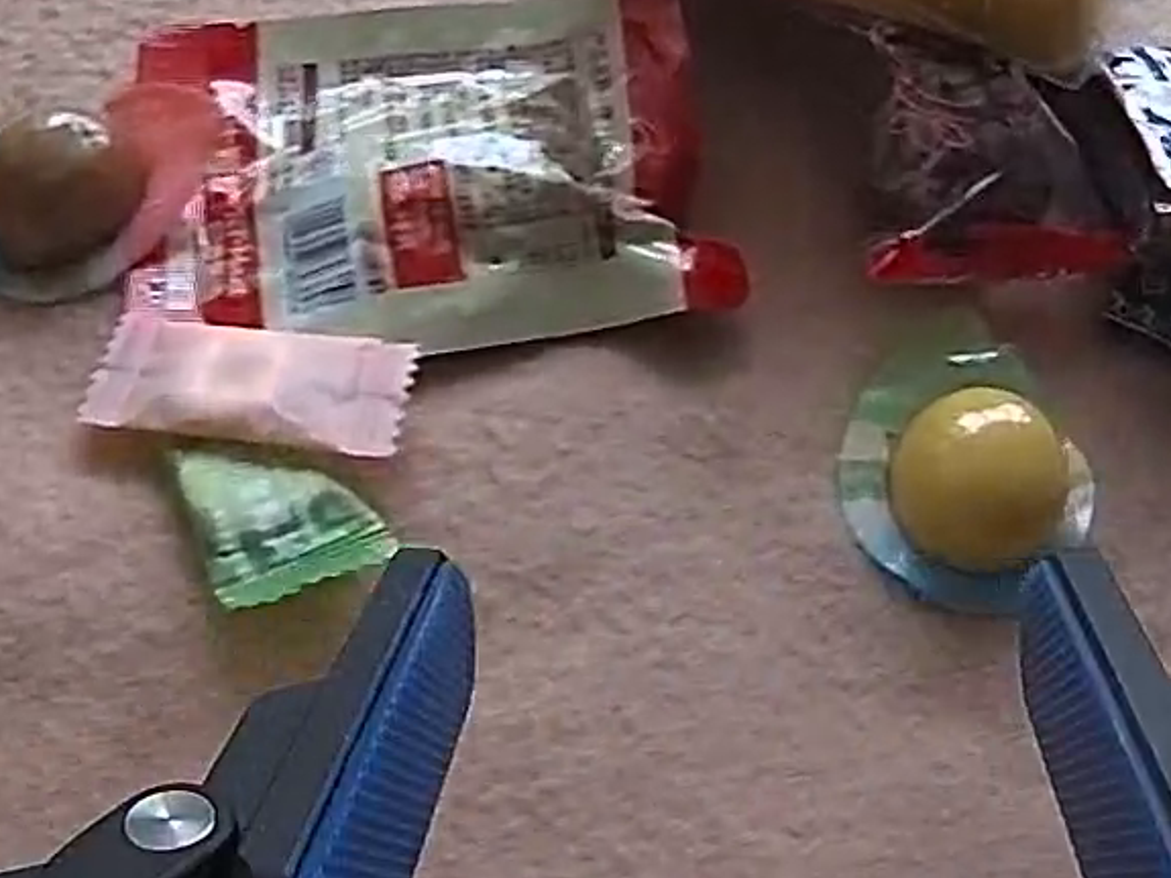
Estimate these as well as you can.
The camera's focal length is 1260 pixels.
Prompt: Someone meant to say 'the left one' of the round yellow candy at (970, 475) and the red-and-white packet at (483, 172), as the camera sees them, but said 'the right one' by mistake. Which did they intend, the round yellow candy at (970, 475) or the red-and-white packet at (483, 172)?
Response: The red-and-white packet.

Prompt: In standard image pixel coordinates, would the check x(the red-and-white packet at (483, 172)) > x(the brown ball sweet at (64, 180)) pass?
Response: Yes.

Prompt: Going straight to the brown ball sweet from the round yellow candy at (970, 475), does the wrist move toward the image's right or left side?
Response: Left.

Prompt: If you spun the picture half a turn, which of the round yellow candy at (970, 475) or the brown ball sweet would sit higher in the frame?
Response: The round yellow candy.

